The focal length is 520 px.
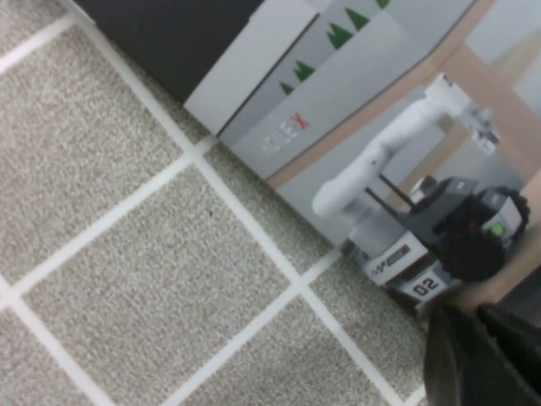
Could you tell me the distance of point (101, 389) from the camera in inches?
4.28

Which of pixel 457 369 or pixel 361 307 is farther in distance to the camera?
pixel 361 307

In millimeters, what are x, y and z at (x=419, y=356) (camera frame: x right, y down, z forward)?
(36, 37, 127)

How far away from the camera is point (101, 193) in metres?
0.112

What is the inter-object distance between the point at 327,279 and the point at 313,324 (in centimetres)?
1.1

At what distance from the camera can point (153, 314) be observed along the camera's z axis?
4.43 inches

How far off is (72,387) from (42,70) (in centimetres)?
6.6

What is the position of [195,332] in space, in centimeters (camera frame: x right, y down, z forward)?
(-1.6, 2.8, 11.4)

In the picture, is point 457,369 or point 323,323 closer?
point 457,369

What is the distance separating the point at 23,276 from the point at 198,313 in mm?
37

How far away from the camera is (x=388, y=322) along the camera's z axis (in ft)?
0.413

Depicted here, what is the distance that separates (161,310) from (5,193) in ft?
0.131

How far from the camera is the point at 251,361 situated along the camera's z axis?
11.7 cm

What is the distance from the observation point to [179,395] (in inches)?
4.42

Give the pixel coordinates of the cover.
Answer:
(407,169)

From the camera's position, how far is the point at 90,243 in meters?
0.111

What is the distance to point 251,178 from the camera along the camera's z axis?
12.1cm
